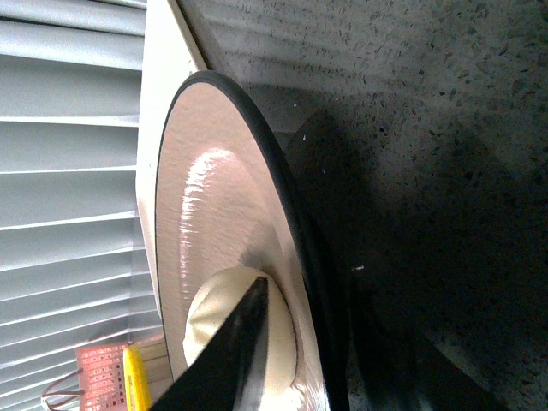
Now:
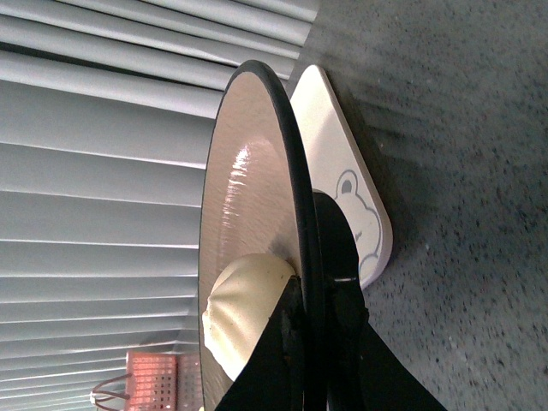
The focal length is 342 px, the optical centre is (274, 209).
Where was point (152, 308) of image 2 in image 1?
[89, 296]
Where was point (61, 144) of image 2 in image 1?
out of view
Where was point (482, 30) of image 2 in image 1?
out of view
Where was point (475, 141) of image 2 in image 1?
out of view
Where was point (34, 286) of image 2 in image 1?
out of view
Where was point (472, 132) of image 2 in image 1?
out of view
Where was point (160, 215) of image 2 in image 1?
[63, 186]
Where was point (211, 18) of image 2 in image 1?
out of view
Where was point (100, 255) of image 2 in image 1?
[8, 243]
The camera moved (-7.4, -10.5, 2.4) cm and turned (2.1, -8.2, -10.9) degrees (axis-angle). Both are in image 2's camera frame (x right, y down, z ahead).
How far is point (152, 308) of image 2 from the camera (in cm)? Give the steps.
Match in image 1: (89, 296)
Lens distortion: small
Corrected for the turn = (89, 296) rotated by (-2.1, 8.2, 10.9) degrees = (134, 273)
Shift in y = 273 - 308 = -35 px
Pixels from centre = 273 - 209 = 64 px
Depth = (focal length * move down - pixels from centre * move ahead) / shift = (342 * (-10.5) - 64 * 2.4) / (-35) = (-3591 - 153.6) / (-35) = -3744.6 / (-35) = 107.0 cm
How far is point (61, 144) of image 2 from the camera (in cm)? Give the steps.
Match in image 1: out of view, so can't triangulate
Estimated depth: about 49.8 cm
